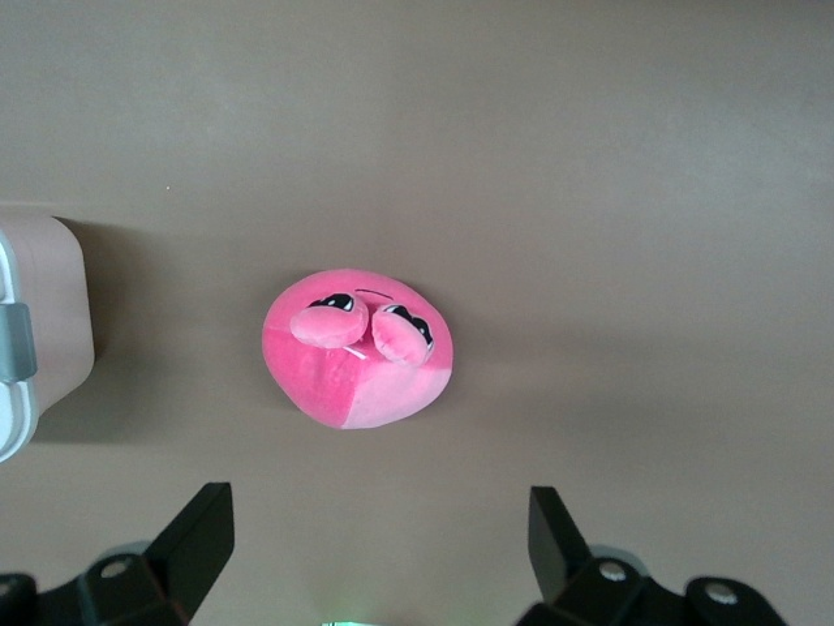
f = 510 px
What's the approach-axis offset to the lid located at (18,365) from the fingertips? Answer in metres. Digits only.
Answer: 0.246
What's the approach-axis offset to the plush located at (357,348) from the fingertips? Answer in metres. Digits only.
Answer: 0.261
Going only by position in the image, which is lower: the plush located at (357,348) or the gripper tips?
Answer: the gripper tips
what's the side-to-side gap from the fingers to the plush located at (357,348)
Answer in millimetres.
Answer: left: 39
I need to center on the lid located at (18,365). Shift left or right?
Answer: left
